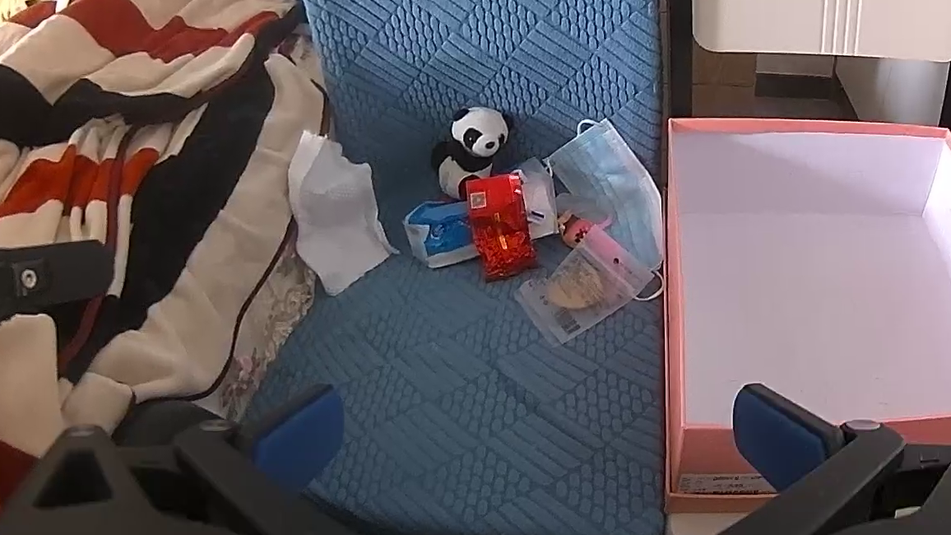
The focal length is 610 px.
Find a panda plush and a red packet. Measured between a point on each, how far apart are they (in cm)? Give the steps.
Panda plush: at (471, 146), depth ≈ 58.4 cm
Red packet: at (502, 224), depth ≈ 57.4 cm
Gap in the image plane ≈ 8.1 cm
Depth gap = 58.4 - 57.4 = 1.0 cm
Straight-line distance = √(gap in the image plane² + depth gap²) = √(8.1² + 1.0²) = 8.2 cm
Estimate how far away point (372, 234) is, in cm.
62.6
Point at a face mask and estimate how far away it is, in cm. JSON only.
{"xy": [605, 183], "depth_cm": 61.6}
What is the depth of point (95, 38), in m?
0.559
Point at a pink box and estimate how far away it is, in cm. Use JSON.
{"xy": [856, 260], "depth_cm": 54.9}
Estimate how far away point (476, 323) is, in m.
0.568
